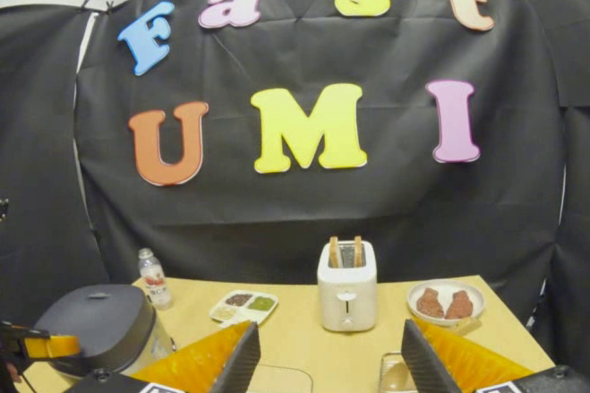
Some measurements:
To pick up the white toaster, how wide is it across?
120 mm.
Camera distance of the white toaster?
557 mm.
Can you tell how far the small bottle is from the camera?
637 mm.
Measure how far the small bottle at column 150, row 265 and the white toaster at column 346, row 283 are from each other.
505 mm.
